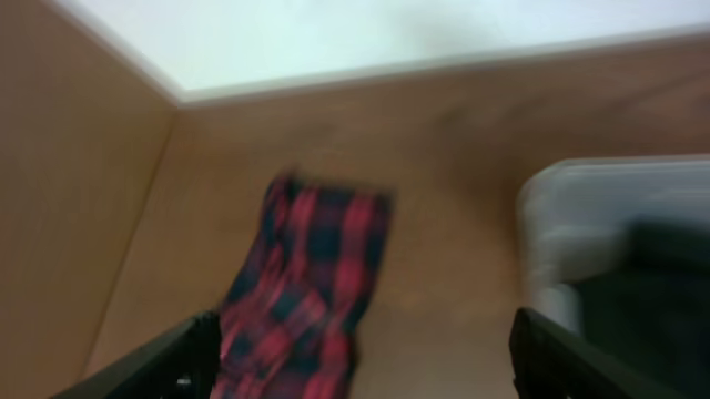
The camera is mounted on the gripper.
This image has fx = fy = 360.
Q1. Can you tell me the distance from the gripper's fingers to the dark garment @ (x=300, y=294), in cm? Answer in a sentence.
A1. Measured from the fingertips, the dark garment @ (x=300, y=294) is 38.3 centimetres away.

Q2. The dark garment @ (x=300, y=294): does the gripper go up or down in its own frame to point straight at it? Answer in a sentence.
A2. In the end effector's frame, pointing straight at the dark garment @ (x=300, y=294) requires the gripper to move down.

